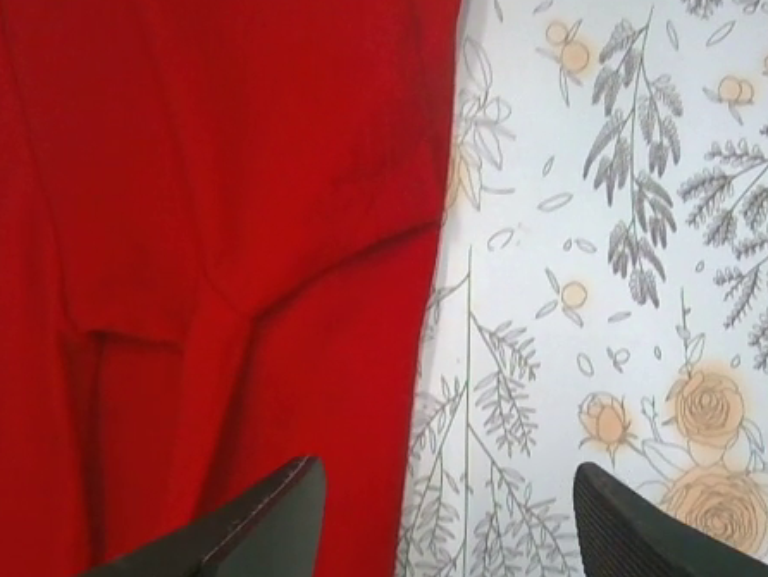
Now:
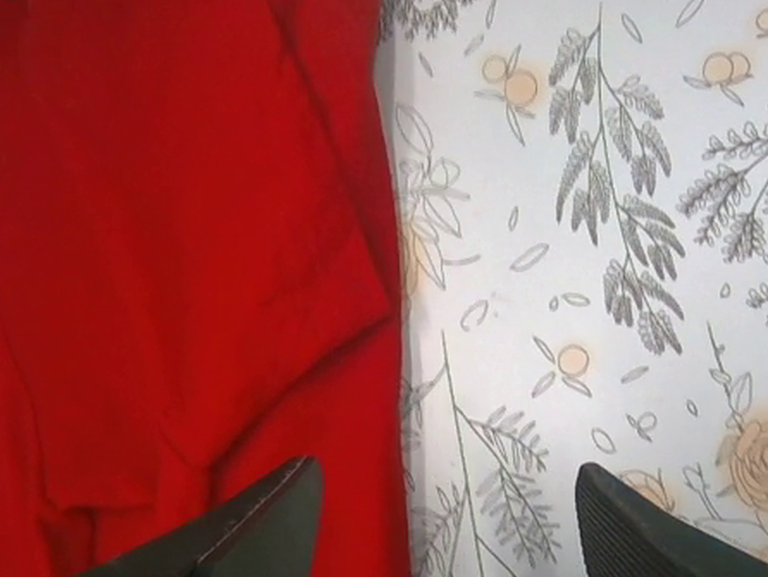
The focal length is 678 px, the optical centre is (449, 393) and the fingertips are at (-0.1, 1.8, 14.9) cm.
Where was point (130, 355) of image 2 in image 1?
[179, 201]
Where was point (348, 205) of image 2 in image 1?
[422, 116]
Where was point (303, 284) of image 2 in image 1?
[372, 175]
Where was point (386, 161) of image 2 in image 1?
[453, 86]
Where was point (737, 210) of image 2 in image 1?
[721, 206]
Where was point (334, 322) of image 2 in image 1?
[392, 215]
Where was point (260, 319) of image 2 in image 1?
[328, 196]
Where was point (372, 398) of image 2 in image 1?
[404, 292]
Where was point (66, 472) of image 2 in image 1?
[91, 298]
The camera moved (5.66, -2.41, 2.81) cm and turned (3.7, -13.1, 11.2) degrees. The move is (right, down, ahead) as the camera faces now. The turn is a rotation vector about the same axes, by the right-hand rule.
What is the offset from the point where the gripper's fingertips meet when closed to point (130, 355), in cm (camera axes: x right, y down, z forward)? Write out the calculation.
Same point in image 1: (179, 201)
Lens distortion: small
Without the rotation = (179, 201) rotated by (-3.7, 13.1, -11.2) degrees = (323, 295)
Shift in x = 323 − 130 = 193 px
Pixels from centre = 323 − 449 = -126 px
Depth = (focal length × move right − pixels from centre × move ahead) ÷ shift = (678 × 5.66 − (-126) × 2.81) ÷ 193 = (3837.48 − (-354.06)) ÷ 193 = 4191.54 ÷ 193 = 21.7 cm
Right of the camera = (x − centre x) × depth ÷ focal length = (130 − 449) × 21.7 ÷ 678 = -10.2 cm
Down from the camera = (y − centre y) × depth ÷ focal length = (355 − 393) × 21.7 ÷ 678 = -1.2 cm
From the fingertips = (right, down, depth) − fingertips = (-10.2, -1.2, 21.7) − (-0.1, 1.8, 14.9) = (-10.1, -3.0, 6.8) cm
If I closed now, would that point be between the fingertips? no
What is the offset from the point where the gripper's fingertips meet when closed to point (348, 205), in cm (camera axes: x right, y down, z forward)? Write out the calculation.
Same point in image 1: (422, 116)
Lens distortion: small
Without the rotation = (422, 116) rotated by (-3.7, 13.1, -11.2) degrees = (528, 159)
Shift in x = 528 − 348 = 180 px
Pixels from centre = 528 − 449 = 79 px
Depth = (focal length × move right − pixels from centre × move ahead) ÷ shift = (678 × 5.66 − 79 × 2.81) ÷ 180 = (3837.48 − 221.99) ÷ 180 = 3615.49 ÷ 180 = 20.1 cm
Right of the camera = (x − centre x) × depth ÷ focal length = (348 − 449) × 20.1 ÷ 678 = -3.0 cm
Down from the camera = (y − centre y) × depth ÷ focal length = (205 − 393) × 20.1 ÷ 678 = -5.6 cm
From the fingertips = (right, down, depth) − fingertips = (-3.0, -5.6, 20.1) − (-0.1, 1.8, 14.9) = (-2.9, -7.4, 5.2) cm
If I closed now, would that point be between the fingertips? no
